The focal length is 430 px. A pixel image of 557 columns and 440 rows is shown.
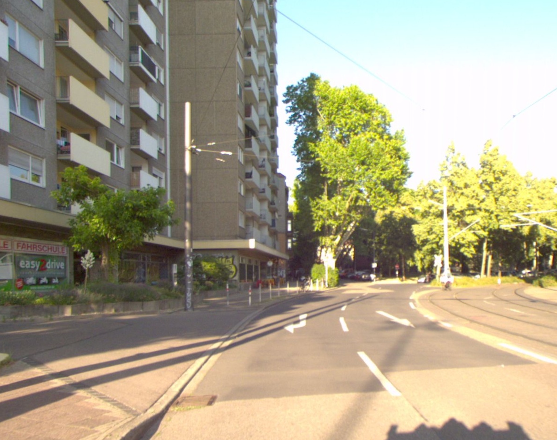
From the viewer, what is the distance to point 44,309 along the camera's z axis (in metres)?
14.5

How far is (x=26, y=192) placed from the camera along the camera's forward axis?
67.5ft

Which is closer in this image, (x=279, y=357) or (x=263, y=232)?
(x=279, y=357)

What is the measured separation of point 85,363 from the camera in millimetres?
7119

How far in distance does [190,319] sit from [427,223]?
38088 millimetres

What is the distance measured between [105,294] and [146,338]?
6.14 m

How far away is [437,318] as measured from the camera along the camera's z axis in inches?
464

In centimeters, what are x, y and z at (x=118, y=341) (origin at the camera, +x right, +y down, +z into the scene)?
(-365, 286, 1028)

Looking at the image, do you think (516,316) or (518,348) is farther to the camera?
(516,316)

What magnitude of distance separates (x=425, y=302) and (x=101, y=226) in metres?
13.3

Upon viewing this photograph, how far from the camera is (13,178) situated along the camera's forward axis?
20.2m

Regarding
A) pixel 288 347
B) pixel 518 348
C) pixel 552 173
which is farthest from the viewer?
pixel 552 173

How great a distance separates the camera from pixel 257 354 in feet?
29.5

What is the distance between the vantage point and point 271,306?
819 inches

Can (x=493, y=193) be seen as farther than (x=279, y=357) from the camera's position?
Yes

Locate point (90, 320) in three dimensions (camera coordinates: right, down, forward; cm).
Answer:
(-593, 330, 1438)

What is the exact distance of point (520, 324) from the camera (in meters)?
9.94

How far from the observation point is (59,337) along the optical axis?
1080 centimetres

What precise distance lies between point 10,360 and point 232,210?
28345mm

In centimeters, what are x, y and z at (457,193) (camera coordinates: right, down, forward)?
(2051, -306, 4720)

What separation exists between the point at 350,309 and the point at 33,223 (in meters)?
13.1

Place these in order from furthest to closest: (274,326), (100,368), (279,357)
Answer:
(274,326)
(279,357)
(100,368)

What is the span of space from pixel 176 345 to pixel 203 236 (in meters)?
26.4
